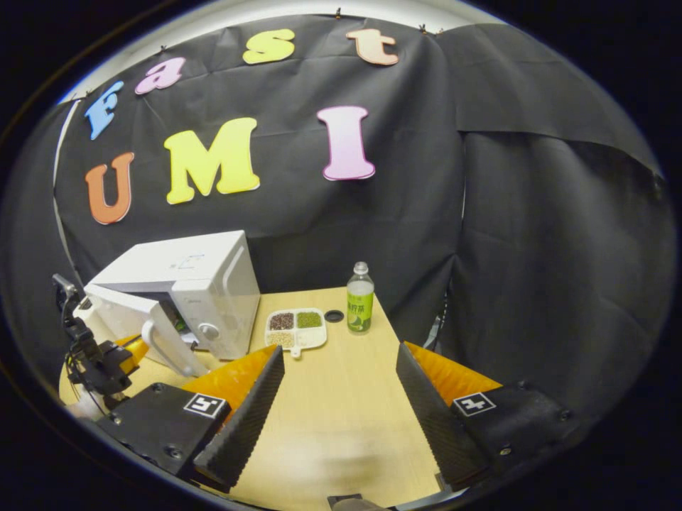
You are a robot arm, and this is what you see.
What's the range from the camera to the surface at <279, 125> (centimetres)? Roughly 62 cm from the viewpoint.
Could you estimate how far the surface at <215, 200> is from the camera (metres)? Its depth is about 0.67 m.
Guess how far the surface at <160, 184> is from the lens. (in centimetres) 59 cm from the camera.
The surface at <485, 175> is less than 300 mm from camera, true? Nope.
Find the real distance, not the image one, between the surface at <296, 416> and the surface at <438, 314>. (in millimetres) It comes to 925 mm.
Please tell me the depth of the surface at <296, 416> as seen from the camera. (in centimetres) 31 cm.
